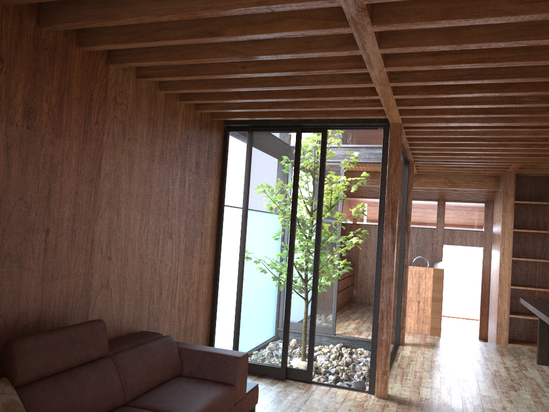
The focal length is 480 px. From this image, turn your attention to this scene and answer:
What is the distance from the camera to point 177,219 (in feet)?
12.5

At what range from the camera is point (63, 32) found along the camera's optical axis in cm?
259

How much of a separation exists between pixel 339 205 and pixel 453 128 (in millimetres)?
2364

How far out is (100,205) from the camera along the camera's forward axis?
2944 millimetres

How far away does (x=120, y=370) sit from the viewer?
2701 millimetres

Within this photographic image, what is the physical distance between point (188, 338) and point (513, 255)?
4.83 m

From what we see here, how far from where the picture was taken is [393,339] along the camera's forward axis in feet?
17.6

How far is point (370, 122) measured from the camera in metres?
4.10

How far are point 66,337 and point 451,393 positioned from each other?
3.26 m

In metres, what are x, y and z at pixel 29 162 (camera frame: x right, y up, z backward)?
(-1.29, 0.24, -2.42)

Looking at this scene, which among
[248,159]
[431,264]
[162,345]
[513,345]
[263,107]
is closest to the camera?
[162,345]

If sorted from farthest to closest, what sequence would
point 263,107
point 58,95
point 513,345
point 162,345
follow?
point 513,345
point 263,107
point 162,345
point 58,95

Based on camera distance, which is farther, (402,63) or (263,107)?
(263,107)

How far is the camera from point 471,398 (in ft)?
13.4

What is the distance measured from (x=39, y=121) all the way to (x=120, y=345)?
140 centimetres

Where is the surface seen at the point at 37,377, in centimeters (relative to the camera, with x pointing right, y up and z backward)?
(-114, -79, -222)

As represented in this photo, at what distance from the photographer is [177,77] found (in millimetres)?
3144

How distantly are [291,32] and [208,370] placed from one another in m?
2.21

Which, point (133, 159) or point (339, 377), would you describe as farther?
point (339, 377)

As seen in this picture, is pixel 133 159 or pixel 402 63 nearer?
pixel 402 63

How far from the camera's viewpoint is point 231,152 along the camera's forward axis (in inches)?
178

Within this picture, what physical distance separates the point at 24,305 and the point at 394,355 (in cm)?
400

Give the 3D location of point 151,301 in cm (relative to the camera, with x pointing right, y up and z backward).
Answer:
(-97, -69, -353)
